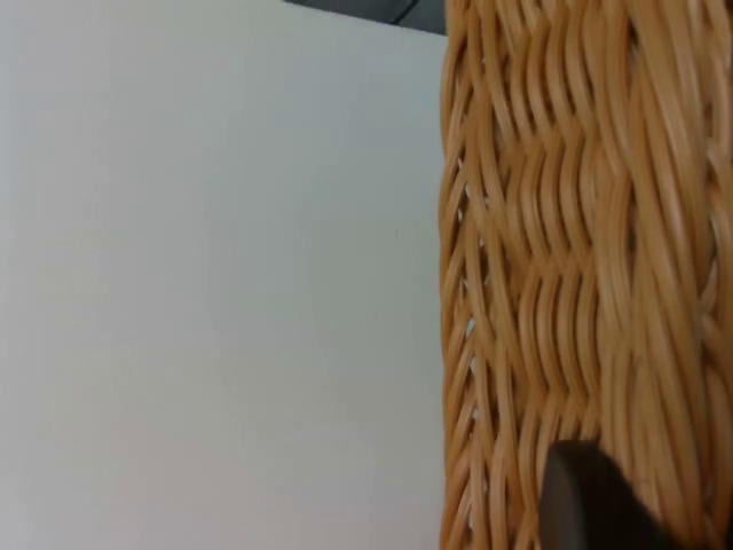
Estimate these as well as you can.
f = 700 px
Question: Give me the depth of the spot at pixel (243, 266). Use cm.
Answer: 25.8 cm

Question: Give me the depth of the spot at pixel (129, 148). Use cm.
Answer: 25.1 cm

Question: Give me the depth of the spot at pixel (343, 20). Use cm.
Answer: 31.1 cm

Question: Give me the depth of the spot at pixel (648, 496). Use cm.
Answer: 9.6 cm

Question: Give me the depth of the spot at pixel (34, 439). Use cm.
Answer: 21.2 cm

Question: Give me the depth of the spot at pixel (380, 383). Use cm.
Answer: 27.0 cm

